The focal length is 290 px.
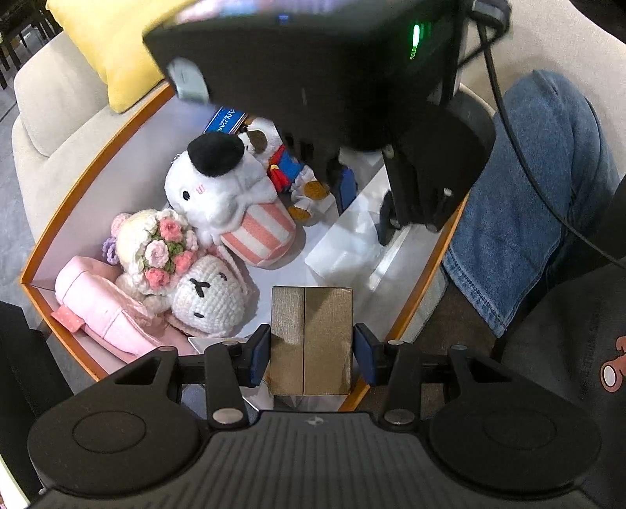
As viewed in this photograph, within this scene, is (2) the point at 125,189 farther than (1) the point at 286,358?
Yes

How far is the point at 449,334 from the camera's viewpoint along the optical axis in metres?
0.265

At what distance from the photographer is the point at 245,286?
0.262 meters

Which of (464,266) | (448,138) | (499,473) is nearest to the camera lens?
(499,473)

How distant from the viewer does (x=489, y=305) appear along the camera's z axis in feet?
0.880

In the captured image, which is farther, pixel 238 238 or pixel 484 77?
pixel 484 77

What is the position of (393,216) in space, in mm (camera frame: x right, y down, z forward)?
(54, -37, 219)

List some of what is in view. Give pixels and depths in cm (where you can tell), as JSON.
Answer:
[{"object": "crochet bunny", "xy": [207, 302]}, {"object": "pink pouch", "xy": [98, 305], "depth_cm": 16.6}, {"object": "gold box", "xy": [311, 337], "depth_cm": 14.0}, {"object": "flower-crowned doll", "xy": [157, 243], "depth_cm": 20.2}]

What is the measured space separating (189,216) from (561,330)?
1.119ft

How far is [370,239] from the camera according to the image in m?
0.256

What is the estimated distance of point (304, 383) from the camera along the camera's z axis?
13.5 cm

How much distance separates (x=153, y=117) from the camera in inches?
7.68

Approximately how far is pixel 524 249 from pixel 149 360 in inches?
13.63

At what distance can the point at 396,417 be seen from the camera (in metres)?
0.061

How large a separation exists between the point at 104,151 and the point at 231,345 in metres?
0.191

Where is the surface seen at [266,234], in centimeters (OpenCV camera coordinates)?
(-4.7, -2.6, 24.9)

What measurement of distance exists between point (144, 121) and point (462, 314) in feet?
1.129

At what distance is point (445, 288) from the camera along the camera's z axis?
281 millimetres
